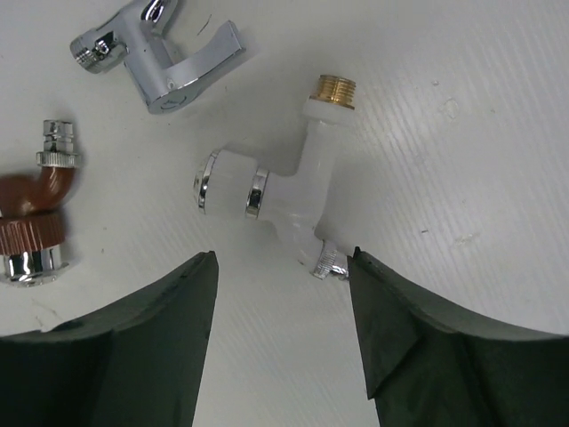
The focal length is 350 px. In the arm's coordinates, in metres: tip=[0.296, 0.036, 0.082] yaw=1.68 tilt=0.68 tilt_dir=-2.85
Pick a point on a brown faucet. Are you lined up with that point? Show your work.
Brown faucet: at (32, 230)
Spot straight below the gripper: (295, 230)
Offset right in the picture ≈ -0.159 m
Offset up in the picture ≈ -0.004 m
Picture right, in the arm's axes = (cos(yaw), sin(yaw)) = (cos(1.68), sin(1.68)) = (-0.109, 0.994)
Picture up, in the arm's axes = (-sin(yaw), cos(yaw)) = (-0.994, -0.109)
Move = offset right × picture right + offset up × picture up = -0.159 × (-0.109, 0.994) + (-0.004) × (-0.994, -0.109) = (0.021, -0.158) m
Target = tip + move = (0.296, 0.036) + (0.021, -0.158) = (0.317, -0.122) m
Distance to move = √(0.021² + (-0.158)²) = 0.159 m
Lined up (within 0.02 m)? 0.159 ≥ 0.02, so no
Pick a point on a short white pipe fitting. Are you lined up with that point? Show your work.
Short white pipe fitting: at (232, 187)
Spot straight below the gripper: (295, 230)
Offset right in the picture ≈ -0.033 m
Offset up in the picture ≈ 0.025 m
Picture right, in the arm's axes = (cos(yaw), sin(yaw)) = (cos(1.68), sin(1.68)) = (-0.109, 0.994)
Picture up, in the arm's axes = (-sin(yaw), cos(yaw)) = (-0.994, -0.109)
Move = offset right × picture right + offset up × picture up = -0.033 × (-0.109, 0.994) + 0.025 × (-0.994, -0.109) = (-0.021, -0.036) m
Target = tip + move = (0.296, 0.036) + (-0.021, -0.036) = (0.275, 0.000) m
Distance to move = √((-0.021)² + (-0.036)²) = 0.042 m
Lined up (within 0.02 m)? 0.042 ≥ 0.02, so no
